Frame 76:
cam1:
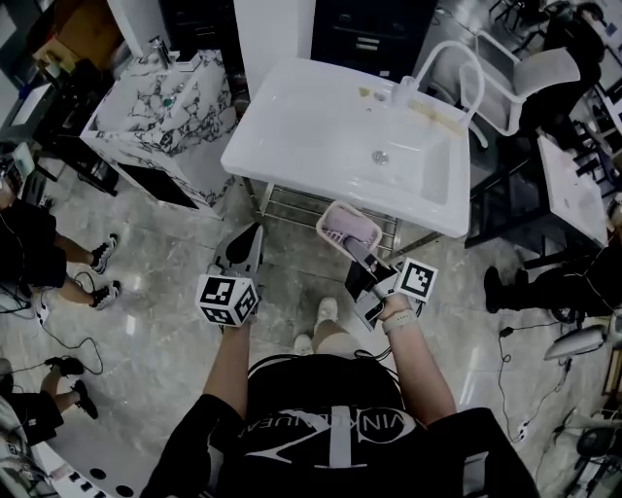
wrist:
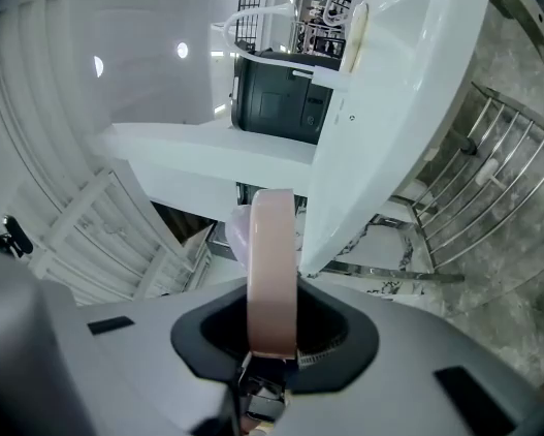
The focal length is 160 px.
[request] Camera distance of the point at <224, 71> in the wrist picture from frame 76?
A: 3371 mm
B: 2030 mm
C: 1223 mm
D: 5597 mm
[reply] A
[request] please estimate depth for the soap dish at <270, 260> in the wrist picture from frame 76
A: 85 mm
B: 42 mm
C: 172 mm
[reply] A
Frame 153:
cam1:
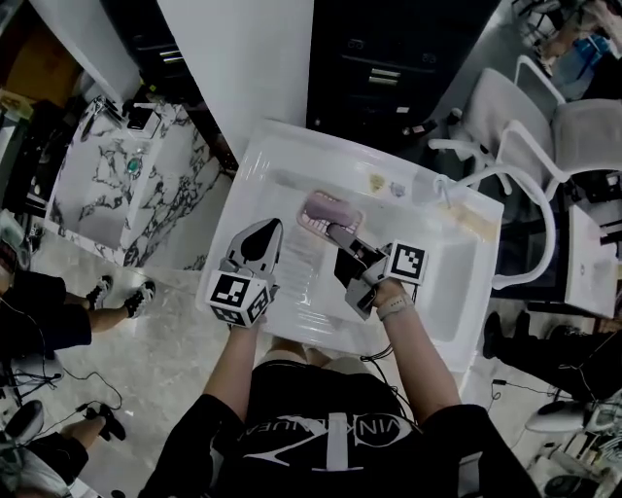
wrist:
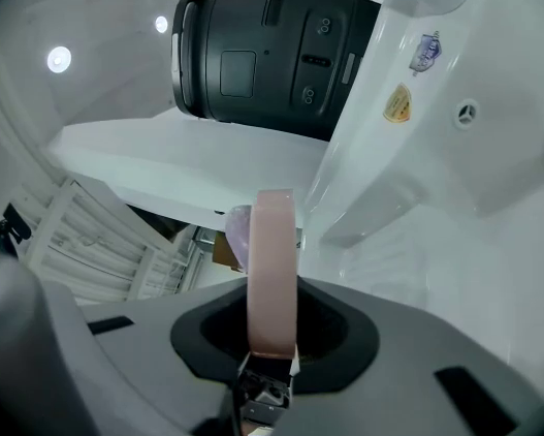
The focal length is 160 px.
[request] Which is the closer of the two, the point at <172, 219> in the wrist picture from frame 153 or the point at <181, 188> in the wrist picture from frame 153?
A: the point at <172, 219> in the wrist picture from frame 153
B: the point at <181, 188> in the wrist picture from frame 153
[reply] B
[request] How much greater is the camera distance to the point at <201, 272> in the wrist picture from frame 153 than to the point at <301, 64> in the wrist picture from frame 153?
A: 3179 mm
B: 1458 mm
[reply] A
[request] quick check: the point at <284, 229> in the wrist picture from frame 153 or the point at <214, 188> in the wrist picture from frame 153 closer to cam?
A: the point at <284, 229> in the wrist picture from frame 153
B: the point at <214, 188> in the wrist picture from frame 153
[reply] A
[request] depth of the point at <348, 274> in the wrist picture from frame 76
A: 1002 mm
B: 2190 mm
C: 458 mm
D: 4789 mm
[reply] C
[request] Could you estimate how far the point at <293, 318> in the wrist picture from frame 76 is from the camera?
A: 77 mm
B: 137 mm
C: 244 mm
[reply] A
